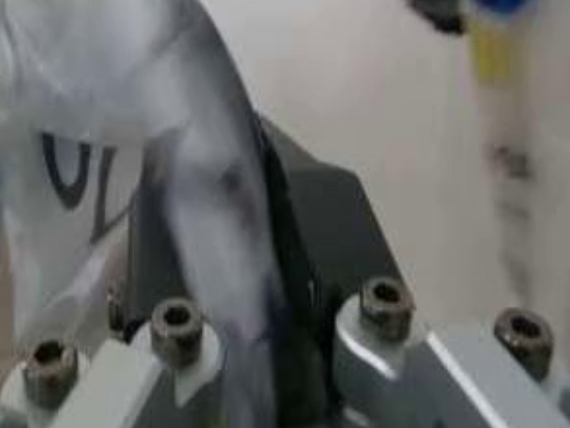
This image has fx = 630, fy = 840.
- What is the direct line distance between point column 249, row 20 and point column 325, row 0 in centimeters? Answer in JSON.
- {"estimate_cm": 9.8}
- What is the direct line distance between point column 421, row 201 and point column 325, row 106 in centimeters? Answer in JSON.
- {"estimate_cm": 10.4}
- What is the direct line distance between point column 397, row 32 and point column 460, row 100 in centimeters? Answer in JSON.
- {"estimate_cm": 6.1}
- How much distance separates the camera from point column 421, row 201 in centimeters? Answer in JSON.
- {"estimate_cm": 53.6}
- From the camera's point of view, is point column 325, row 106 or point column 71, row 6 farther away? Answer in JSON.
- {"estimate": "point column 325, row 106"}
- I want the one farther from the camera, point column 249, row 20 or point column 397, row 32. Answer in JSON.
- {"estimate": "point column 249, row 20"}
